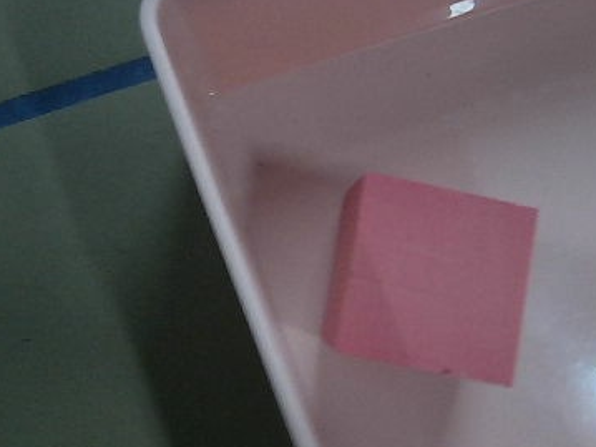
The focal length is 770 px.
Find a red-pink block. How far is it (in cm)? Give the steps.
Position in the image: (432, 260)
Edges: (415, 367), (446, 188)
Apparent span = sqrt((446 - 415)^2 + (367 - 188)^2) = 182 px
Physical span: about 6.1 cm
Distance = focal length * physical span / apparent span = 770 * 6.1 / 182 = 25.8 cm
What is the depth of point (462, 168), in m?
0.328
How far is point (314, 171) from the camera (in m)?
0.321
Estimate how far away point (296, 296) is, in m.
0.315
